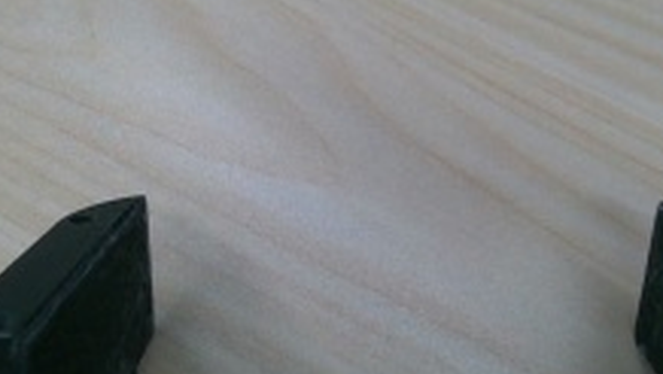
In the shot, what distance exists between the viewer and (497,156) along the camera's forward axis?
0.120 meters

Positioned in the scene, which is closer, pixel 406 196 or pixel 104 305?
pixel 104 305

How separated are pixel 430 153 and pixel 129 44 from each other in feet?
0.210

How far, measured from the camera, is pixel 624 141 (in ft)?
0.400

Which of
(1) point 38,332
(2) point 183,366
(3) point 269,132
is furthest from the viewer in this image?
(3) point 269,132

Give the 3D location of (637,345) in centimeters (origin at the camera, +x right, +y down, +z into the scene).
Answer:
(4.8, 2.5, 10.3)

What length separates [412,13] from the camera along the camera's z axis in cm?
13.7

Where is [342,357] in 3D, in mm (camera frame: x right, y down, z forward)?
(2, 26, 102)

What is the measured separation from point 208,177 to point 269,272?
0.070 ft

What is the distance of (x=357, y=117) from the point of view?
0.124 metres

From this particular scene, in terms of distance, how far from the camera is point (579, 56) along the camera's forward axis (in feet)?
0.433

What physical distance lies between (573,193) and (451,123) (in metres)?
0.025

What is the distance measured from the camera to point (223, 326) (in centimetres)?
10.4

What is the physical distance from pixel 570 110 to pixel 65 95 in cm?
9.6

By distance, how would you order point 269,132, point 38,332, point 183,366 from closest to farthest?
point 38,332 → point 183,366 → point 269,132

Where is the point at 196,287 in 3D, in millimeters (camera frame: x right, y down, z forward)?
(-22, 16, 107)

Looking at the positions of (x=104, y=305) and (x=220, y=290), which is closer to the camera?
(x=104, y=305)

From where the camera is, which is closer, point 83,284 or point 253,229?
point 83,284

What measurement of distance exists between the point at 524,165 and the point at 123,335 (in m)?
0.075

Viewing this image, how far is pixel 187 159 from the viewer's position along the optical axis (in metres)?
0.119

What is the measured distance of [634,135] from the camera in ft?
0.401

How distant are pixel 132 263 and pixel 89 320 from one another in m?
0.013

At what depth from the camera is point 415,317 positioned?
0.105 meters
